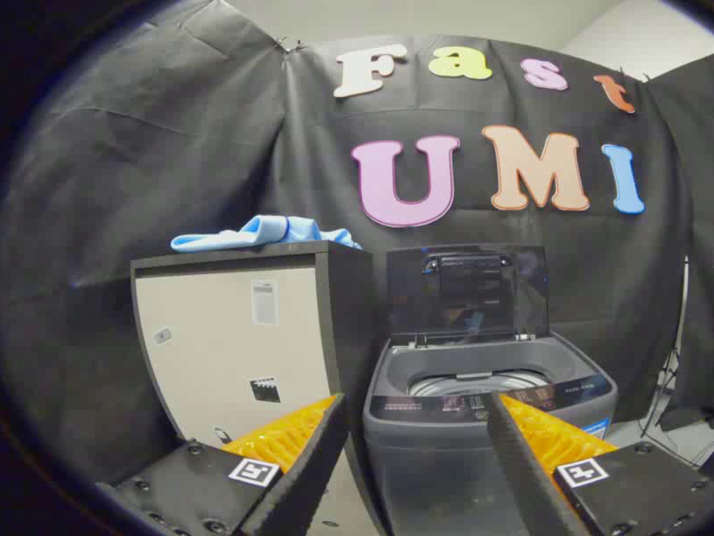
the light blue garment @ (262,232) z distance from camera:
33.3 cm.
camera range to the grey top-loading washing machine @ (466,461):
26.1 cm.
the tall box-like cabinet @ (235,345) vs the point at (663,201) closest:
The tall box-like cabinet @ (235,345).
the point at (522,308)/the point at (201,193) farther from lens:
The point at (201,193).
